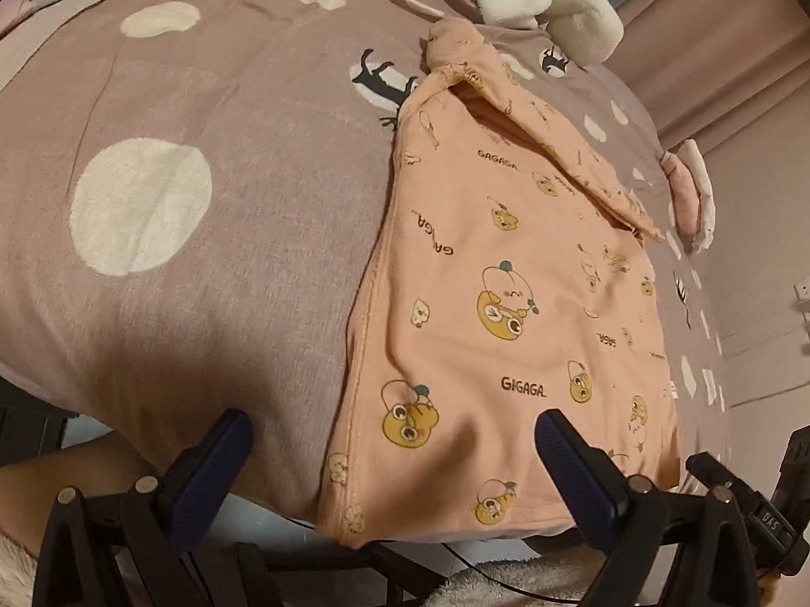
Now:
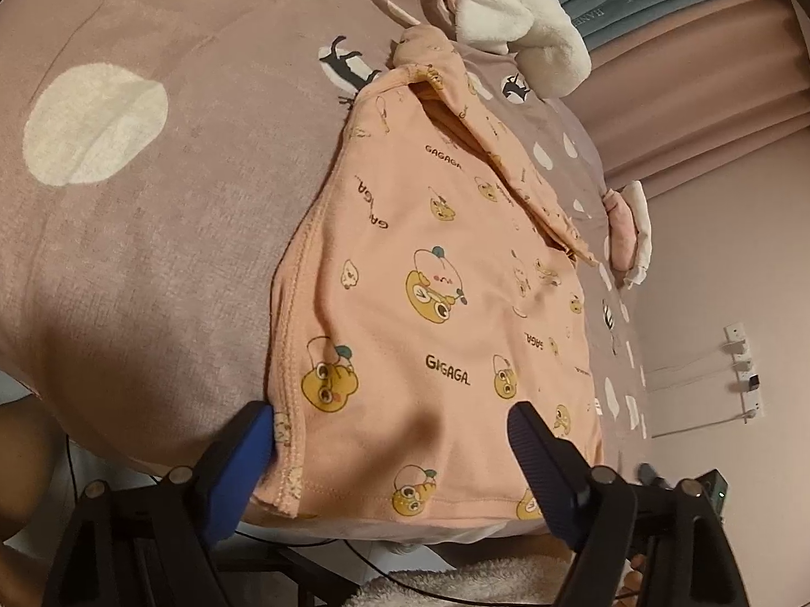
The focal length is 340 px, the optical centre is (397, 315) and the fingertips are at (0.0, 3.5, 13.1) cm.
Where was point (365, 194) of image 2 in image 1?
[425, 227]
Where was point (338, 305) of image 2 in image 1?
[411, 346]
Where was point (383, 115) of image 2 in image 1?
[429, 129]
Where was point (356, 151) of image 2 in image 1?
[409, 182]
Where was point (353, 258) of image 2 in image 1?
[422, 295]
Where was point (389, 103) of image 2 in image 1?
[433, 115]
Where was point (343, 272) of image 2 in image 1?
[413, 312]
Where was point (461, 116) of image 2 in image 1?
[507, 111]
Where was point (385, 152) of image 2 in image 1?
[438, 173]
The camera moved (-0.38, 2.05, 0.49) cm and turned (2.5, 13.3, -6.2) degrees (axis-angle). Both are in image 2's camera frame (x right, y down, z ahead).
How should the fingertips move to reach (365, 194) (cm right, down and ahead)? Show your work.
In image 1: (425, 227)
Lens distortion: small
Corrected for the turn = (425, 227) rotated by (-2.5, -13.3, 6.2) degrees = (354, 242)
Disparity in y = 242 − 194 = 48 px
Pixels from centre = 242 − 315 = -73 px
Depth = (focal length × move down − pixels from centre × move ahead) / disparity = (340 × 2.05 − (-73) × 0.49) / 48 = (697 − (-35.77)) / 48 = 732.77 / 48 = 15.3 cm
Right of the camera ≈ -1.5 cm
Down from the camera ≈ -5.7 cm
From the fingertips = (right, down, depth) − fingertips = (-1.5, -5.7, 15.3) − (0.0, 3.5, 13.1) = (-1.5, -9.2, 2.2) cm
If I closed now, would that point be between the fingertips? no
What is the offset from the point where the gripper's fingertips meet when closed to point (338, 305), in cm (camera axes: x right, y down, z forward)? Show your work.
In image 1: (411, 346)
Lens distortion: small
Corrected for the turn = (411, 346) rotated by (-2.5, -13.3, 6.2) degrees = (327, 359)
Disparity in y = 359 − 305 = 54 px
Pixels from centre = 359 − 315 = 44 px
Depth = (focal length × move down − pixels from centre × move ahead) / disparity = (340 × 2.05 − 44 × 0.49) / 54 = (697 − 21.56) / 54 = 675.44 / 54 = 12.5 cm
Right of the camera = (x − centre x) × depth / focal length = (338 − 397) × 12.5 / 340 = -2.2 cm
Down from the camera = (y − centre y) × depth / focal length = (305 − 315) × 12.5 / 340 = -0.4 cm
From the fingertips = (right, down, depth) − fingertips = (-2.2, -0.4, 12.5) − (0.0, 3.5, 13.1) = (-2.2, -3.9, -0.6) cm
If I closed now, would that point be between the fingertips? no
